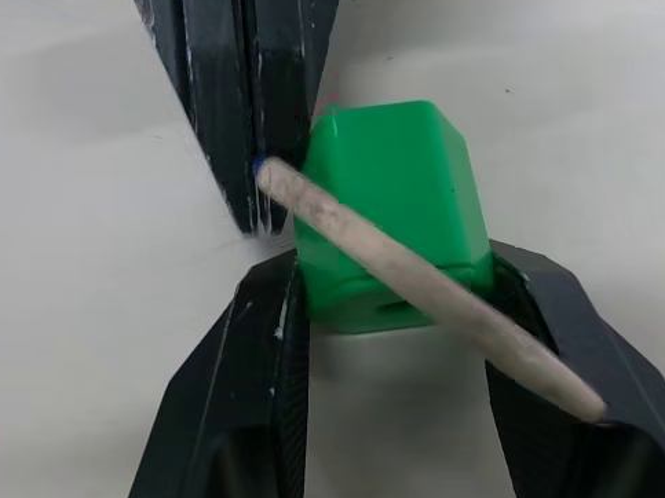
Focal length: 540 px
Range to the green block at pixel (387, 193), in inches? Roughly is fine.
Around 3 in.

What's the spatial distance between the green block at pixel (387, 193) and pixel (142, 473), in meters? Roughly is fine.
It's about 0.05 m.

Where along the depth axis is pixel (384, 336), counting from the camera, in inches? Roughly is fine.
Roughly 4 in from the viewpoint.

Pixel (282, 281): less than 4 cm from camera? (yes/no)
No

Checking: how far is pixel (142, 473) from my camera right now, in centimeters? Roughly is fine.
It's roughly 6 cm from the lens.

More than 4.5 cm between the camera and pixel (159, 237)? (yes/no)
Yes

